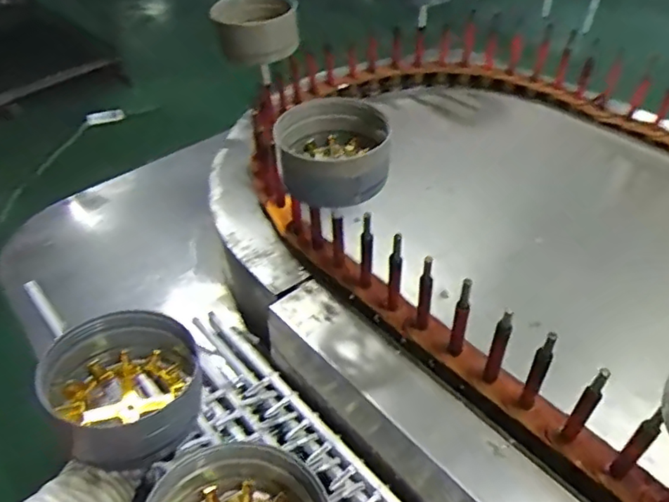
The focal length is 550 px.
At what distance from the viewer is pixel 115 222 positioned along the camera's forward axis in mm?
1255

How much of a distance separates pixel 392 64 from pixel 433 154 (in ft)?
0.750

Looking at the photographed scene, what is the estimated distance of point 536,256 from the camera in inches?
49.03

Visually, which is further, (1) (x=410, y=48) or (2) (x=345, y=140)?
(1) (x=410, y=48)

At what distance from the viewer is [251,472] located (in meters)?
0.468

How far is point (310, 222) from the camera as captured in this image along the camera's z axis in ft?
2.768

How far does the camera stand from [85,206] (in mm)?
1267

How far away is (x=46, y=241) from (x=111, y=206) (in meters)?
0.157

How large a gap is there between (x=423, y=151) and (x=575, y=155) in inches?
13.19

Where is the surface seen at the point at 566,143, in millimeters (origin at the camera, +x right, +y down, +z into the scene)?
(491, -227, 1169)

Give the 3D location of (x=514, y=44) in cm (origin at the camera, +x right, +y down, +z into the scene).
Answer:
(38.4, -44.1, 118.0)

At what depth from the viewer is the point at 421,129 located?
1293 mm

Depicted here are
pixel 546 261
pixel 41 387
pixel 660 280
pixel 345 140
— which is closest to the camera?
pixel 41 387

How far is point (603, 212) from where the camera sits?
1.147 m

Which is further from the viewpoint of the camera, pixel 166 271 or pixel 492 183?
pixel 492 183

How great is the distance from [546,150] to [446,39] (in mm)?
341

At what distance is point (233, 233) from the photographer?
2.976 feet

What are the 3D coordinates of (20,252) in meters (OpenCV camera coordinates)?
(-0.677, 0.004, 1.187)

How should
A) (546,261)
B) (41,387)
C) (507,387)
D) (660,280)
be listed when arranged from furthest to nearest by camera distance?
(546,261) → (660,280) → (507,387) → (41,387)

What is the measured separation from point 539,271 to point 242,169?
700mm

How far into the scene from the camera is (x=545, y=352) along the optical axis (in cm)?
56.9

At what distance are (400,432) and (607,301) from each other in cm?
64.2
